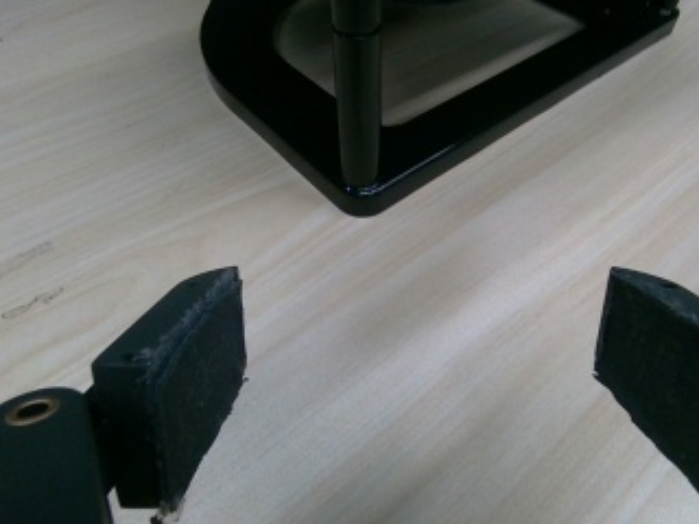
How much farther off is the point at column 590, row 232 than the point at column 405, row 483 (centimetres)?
5.6
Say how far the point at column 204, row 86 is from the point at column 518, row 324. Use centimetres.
21.3
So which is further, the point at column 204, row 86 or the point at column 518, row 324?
point at column 204, row 86
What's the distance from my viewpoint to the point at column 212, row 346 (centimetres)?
8.3
